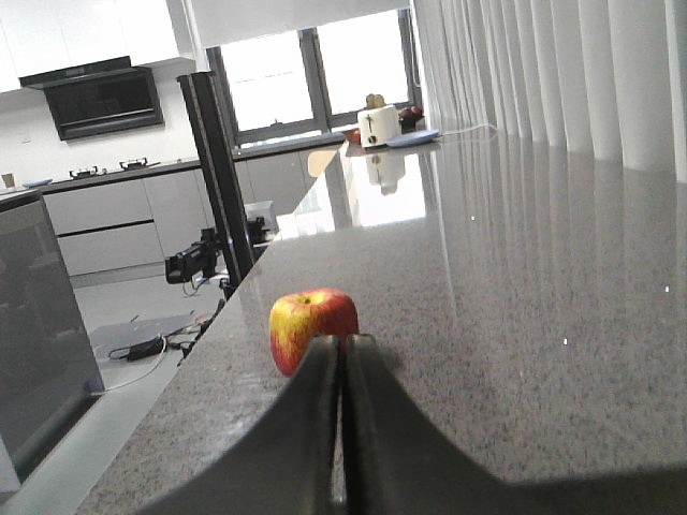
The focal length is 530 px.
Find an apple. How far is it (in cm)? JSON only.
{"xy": [302, 315], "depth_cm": 39.3}
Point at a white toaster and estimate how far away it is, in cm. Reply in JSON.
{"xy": [378, 123], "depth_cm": 232.4}
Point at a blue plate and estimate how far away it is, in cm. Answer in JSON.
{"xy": [404, 138], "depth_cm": 219.5}
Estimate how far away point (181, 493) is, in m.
0.066
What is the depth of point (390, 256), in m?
0.719
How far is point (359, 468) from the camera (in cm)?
8.0
